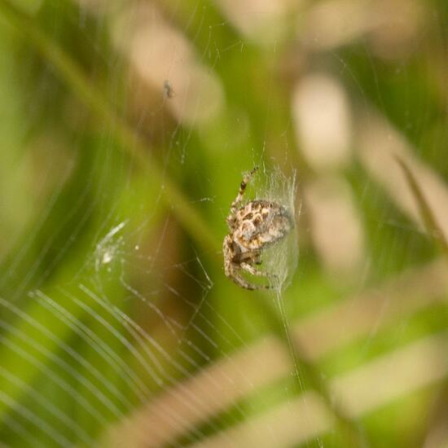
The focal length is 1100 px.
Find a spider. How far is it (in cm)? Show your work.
Location: (252, 234)
Opposite edges: (240, 285), (256, 168)
Apparent size = sqrt((256 - 240)^2 + (285 - 168)^2) = 118 px
Actual size: about 1.5 cm
Depth = focal length * actual size / apparent size = 1100 * 1.5 / 118 = 14.0 cm
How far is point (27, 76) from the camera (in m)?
0.16
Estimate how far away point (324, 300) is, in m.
0.15
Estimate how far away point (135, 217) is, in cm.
16.2
